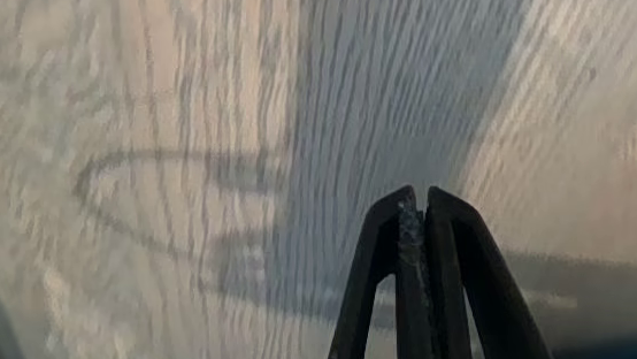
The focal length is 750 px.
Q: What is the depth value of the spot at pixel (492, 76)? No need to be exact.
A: Approximately 0.35 metres
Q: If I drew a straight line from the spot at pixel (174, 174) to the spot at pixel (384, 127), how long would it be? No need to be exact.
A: Approximately 0.12 metres
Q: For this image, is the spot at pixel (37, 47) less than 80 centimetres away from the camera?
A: Yes
